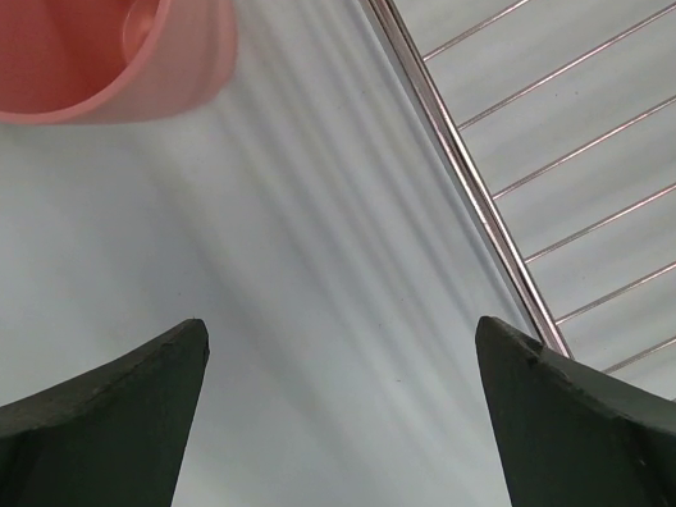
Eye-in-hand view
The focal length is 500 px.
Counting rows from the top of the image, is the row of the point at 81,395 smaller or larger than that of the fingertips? Larger
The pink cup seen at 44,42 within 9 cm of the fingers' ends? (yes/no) No
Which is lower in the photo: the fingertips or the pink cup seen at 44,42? The fingertips
